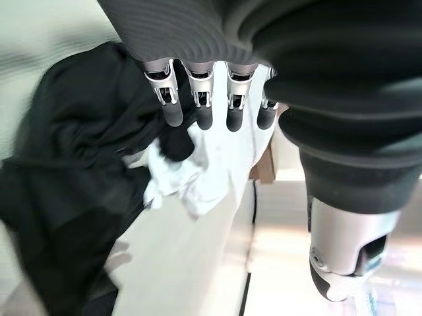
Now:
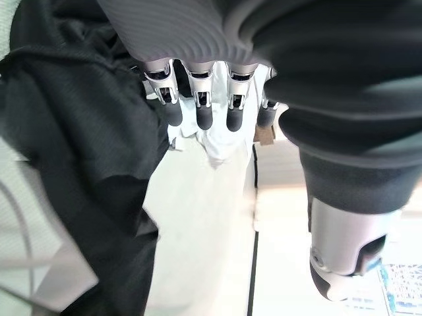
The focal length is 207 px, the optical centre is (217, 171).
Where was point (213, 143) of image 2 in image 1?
[193, 201]
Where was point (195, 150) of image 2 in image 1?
[174, 206]
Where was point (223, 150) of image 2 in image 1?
[203, 207]
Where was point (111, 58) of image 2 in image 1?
[95, 138]
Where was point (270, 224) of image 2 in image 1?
[264, 266]
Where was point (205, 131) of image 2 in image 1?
[186, 189]
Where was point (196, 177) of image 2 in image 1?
[172, 233]
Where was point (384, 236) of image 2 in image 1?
on the gripper
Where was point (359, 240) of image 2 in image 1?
on the gripper
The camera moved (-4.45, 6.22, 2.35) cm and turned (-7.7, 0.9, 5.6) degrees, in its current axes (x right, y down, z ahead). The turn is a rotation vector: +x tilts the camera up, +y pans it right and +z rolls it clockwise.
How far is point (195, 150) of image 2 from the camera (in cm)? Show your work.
In image 1: (174, 206)
Lens distortion: small
Corrected for the turn = (174, 206) rotated by (7.7, -0.9, -5.6) degrees = (173, 182)
Disparity in y = 182 - 150 = 32 px
Pixels from centre = 182 - 171 = 11 px
Depth = (focal length * move down - pixels from centre * move ahead) / disparity = (207 * 6.22 - 11 * 2.35) / 32 = (1287.54 - 25.85) / 32 = 1261.69 / 32 = 39.4 cm
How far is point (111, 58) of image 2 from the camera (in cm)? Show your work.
In image 1: (95, 138)
Lens distortion: small
Corrected for the turn = (95, 138) rotated by (7.7, -0.9, -5.6) degrees = (83, 121)
Disparity in y = 121 - 58 = 63 px
Pixels from centre = 121 - 171 = -50 px
Depth = (focal length * move down - pixels from centre * move ahead) / disparity = (207 * 6.22 - (-50) * 2.35) / 63 = (1287.54 - (-117.5)) / 63 = 1405.04 / 63 = 22.3 cm
